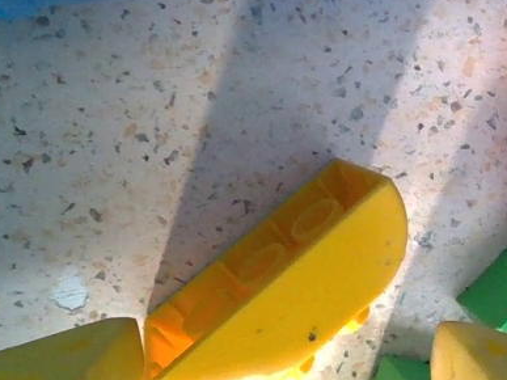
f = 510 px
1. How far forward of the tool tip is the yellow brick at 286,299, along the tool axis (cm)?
0.8
